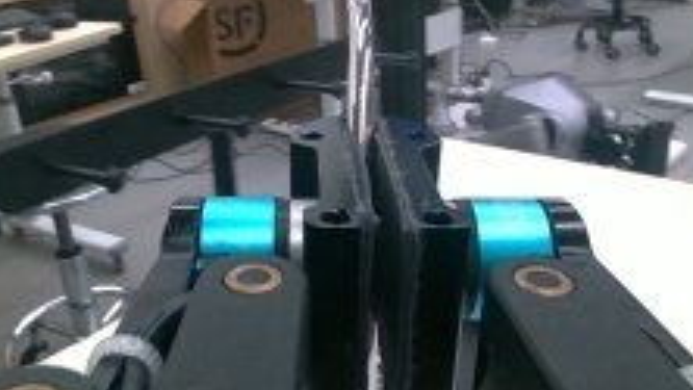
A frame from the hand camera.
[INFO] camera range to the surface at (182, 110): 0.3 meters.
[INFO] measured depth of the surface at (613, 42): 3.4 meters.
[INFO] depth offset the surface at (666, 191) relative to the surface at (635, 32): -3.0 meters.
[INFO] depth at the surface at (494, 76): 2.9 meters.
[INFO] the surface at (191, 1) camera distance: 2.5 meters.
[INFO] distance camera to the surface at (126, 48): 2.7 meters.
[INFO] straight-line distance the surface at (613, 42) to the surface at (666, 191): 3.1 meters.
